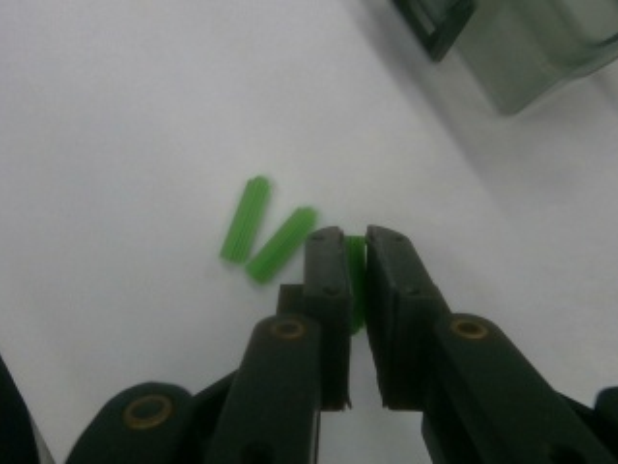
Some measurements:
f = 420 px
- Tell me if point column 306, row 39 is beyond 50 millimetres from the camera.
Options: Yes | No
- Yes
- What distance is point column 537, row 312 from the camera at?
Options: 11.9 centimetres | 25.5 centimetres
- 11.9 centimetres
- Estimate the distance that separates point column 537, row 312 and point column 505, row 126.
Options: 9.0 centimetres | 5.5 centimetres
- 5.5 centimetres
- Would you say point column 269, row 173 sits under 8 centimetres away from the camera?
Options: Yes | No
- No
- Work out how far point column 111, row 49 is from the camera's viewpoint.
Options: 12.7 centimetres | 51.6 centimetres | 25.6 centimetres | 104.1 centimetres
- 12.7 centimetres
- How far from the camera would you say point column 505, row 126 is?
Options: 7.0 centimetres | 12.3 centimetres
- 12.3 centimetres
